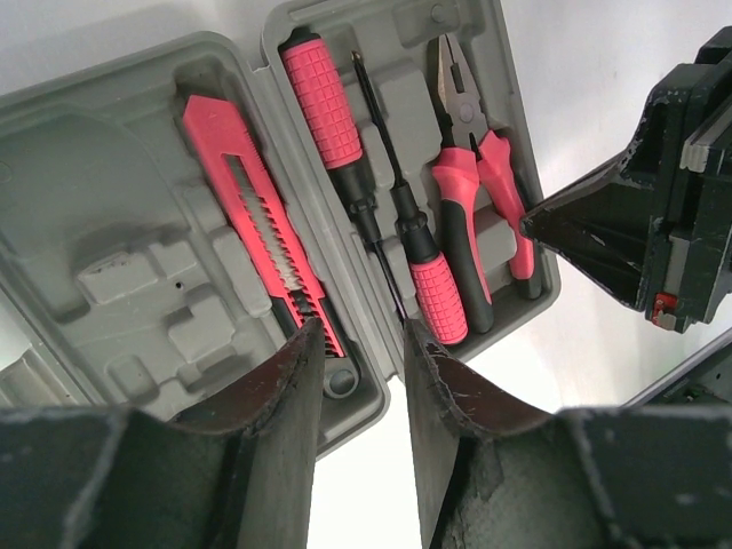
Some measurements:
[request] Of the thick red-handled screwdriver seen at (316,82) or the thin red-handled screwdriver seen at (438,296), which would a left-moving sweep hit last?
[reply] The thick red-handled screwdriver
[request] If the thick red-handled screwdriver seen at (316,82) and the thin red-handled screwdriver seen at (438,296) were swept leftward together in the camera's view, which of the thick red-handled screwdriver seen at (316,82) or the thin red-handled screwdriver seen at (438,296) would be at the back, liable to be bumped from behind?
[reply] The thin red-handled screwdriver
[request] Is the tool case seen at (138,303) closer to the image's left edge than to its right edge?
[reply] Yes
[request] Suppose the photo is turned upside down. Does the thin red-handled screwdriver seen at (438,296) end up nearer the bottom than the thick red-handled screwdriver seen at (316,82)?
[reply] No
